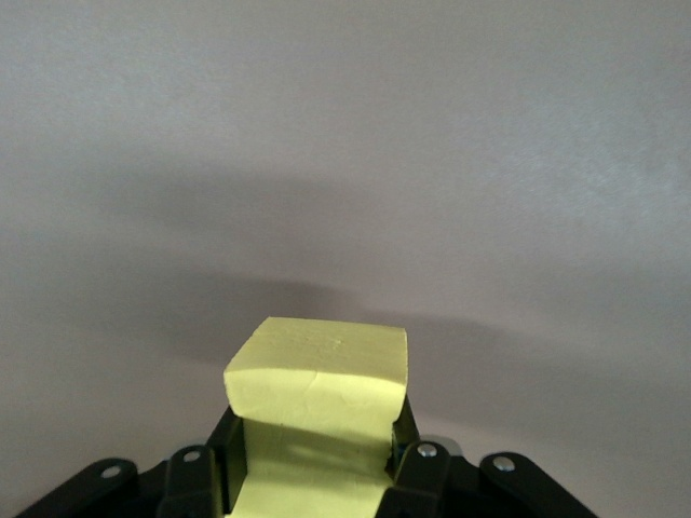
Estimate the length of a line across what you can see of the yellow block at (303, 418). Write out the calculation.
Physical size ≈ 4.9 cm
Opposite edges: (244, 418), (396, 418)
Size in pixels = 396 - 244 = 152 px
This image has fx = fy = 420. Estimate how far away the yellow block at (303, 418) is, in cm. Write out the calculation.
Depth = focal length × physical size / size in pixels = 420 × 4.9 / 152 = 13.5 cm
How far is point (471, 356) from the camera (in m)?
0.268
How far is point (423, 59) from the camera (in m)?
0.238
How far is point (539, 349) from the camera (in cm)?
26.2
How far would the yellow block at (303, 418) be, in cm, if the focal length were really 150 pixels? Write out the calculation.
Depth = focal length × physical size / size in pixels = 150 × 4.9 / 152 = 4.8 cm
